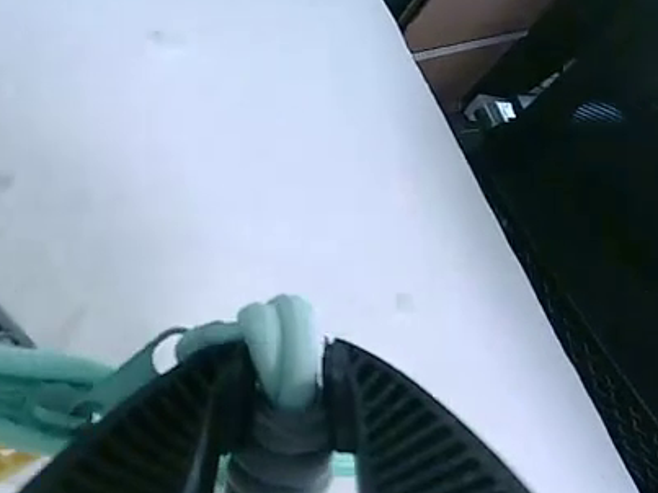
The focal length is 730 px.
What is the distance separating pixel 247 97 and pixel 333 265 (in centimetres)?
11.8

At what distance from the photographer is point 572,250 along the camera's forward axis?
663mm

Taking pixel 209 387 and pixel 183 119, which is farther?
pixel 183 119

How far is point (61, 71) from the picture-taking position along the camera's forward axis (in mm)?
390

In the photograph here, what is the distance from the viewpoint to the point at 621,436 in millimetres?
670

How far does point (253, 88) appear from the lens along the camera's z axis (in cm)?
46.1

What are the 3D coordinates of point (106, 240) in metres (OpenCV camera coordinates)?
(-0.111, -0.003, 0.366)

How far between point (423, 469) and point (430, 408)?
0.055 feet

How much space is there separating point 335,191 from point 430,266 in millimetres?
81

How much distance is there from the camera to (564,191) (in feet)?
2.18

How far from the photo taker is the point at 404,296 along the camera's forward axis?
0.46 m

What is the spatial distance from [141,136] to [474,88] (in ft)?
4.21

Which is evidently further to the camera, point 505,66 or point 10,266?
point 505,66

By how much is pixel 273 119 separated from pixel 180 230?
0.354 ft

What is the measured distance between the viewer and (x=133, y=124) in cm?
40.1

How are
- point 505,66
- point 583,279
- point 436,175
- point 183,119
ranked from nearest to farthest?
point 183,119, point 436,175, point 583,279, point 505,66

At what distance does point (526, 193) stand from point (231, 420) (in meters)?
0.62

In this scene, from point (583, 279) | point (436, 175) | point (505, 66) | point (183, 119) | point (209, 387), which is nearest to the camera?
point (209, 387)

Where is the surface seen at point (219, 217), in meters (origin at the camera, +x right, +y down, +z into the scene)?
(-0.061, -0.016, 0.409)

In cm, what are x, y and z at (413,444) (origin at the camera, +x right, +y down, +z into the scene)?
(1.2, 2.8, 10.5)

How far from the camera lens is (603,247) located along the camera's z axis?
2.079 ft

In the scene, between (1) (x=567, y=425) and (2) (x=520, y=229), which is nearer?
(1) (x=567, y=425)

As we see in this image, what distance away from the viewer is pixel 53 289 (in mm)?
342
